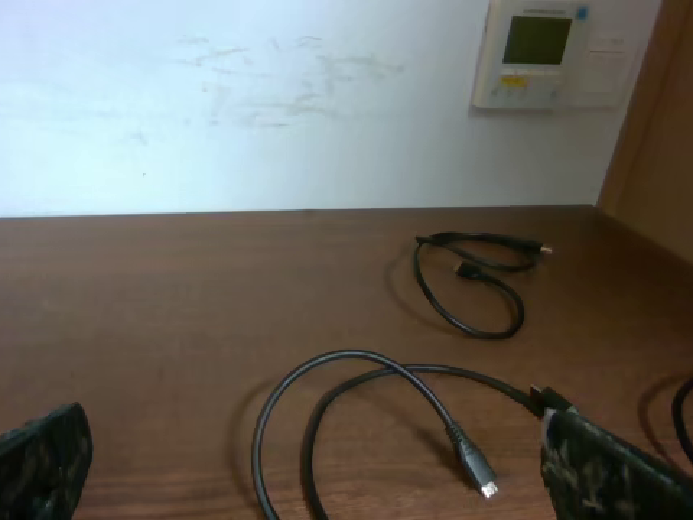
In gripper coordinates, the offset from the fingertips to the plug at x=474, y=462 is 9.3 centimetres to the right, 16.0 centimetres down and 13.6 centimetres forward.
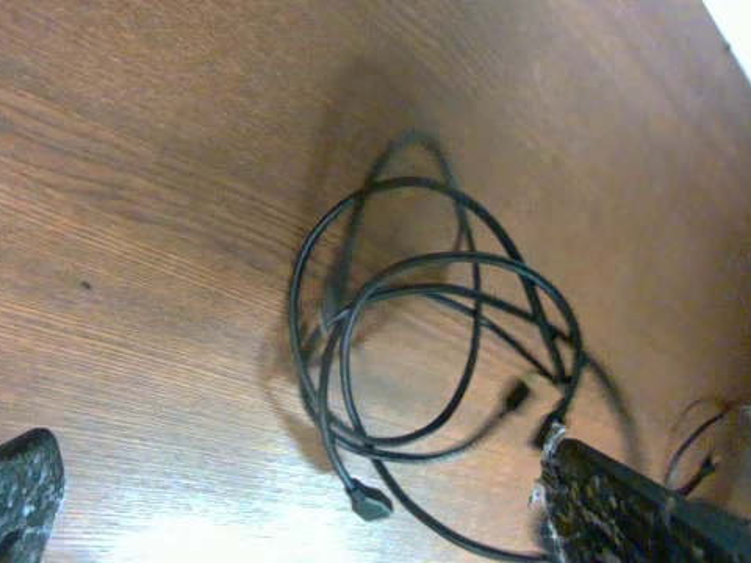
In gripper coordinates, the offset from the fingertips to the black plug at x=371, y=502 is 3.9 centimetres to the right, 21.9 centimetres down and 17.7 centimetres forward.
